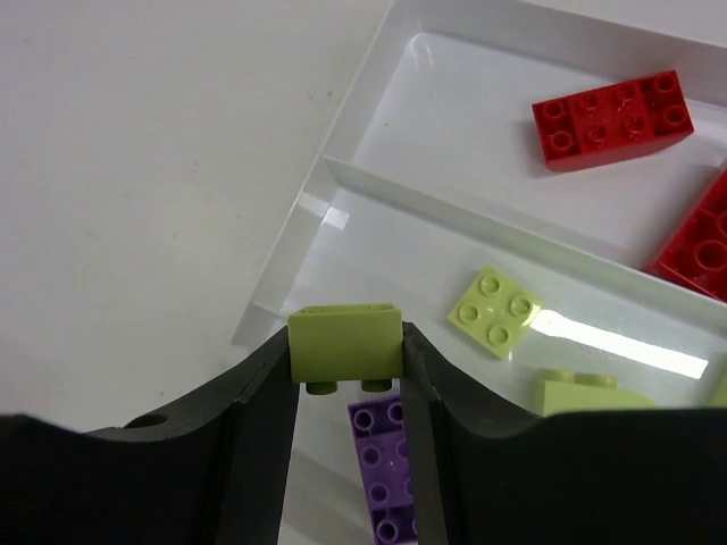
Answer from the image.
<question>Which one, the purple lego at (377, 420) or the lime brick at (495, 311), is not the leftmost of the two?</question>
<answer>The lime brick</answer>
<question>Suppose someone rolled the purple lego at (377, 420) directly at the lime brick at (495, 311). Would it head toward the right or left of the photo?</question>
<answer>Right</answer>
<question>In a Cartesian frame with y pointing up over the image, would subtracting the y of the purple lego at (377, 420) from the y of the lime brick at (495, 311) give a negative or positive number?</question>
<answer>Positive</answer>
